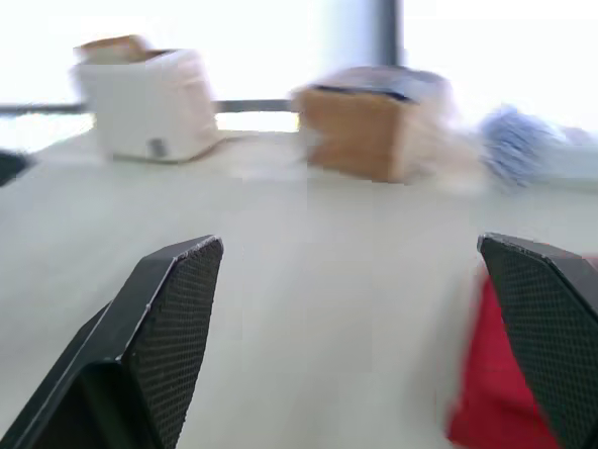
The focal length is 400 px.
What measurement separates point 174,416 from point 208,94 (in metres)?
0.640

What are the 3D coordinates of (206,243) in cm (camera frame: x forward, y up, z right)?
(9.2, -0.4, -2.1)

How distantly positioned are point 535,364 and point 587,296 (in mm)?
20

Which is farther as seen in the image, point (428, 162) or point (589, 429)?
point (428, 162)

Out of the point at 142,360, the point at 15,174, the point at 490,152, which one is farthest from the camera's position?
the point at 490,152

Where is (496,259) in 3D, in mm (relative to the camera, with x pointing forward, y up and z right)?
(93, -8, 47)

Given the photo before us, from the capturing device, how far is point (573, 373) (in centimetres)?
6.5

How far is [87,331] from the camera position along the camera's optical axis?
0.063 metres

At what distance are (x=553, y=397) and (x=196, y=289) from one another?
0.238 feet

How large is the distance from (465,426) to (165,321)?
186 millimetres

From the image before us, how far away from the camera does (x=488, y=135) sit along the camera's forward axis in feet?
1.503

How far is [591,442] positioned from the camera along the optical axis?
0.061 meters

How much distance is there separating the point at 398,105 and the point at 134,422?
443 mm

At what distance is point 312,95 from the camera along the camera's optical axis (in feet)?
1.697

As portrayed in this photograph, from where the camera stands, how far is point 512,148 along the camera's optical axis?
1.444 feet

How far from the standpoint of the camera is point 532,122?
1.432 ft

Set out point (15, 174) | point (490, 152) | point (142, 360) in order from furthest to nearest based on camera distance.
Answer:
point (490, 152) > point (15, 174) > point (142, 360)

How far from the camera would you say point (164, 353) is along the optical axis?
66mm

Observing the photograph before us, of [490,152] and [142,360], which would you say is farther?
[490,152]

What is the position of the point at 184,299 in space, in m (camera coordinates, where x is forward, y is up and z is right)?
(0.076, -0.014, -0.022)

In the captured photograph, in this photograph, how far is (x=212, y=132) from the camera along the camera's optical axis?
65.5cm

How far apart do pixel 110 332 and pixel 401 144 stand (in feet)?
1.471
